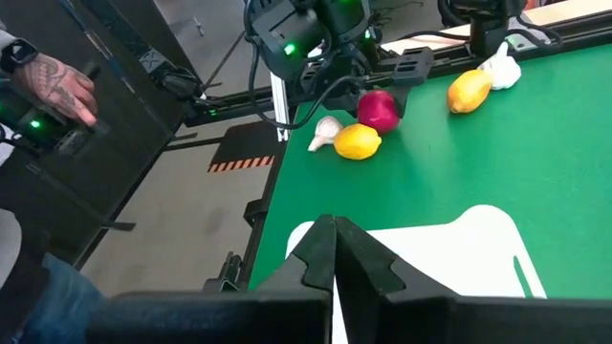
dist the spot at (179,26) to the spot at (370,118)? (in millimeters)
4081
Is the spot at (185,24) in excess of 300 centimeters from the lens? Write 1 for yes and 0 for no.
1
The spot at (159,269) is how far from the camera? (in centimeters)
161.0
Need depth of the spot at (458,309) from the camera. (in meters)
0.037
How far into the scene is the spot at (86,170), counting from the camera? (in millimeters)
1931
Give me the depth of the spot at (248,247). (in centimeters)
42.7
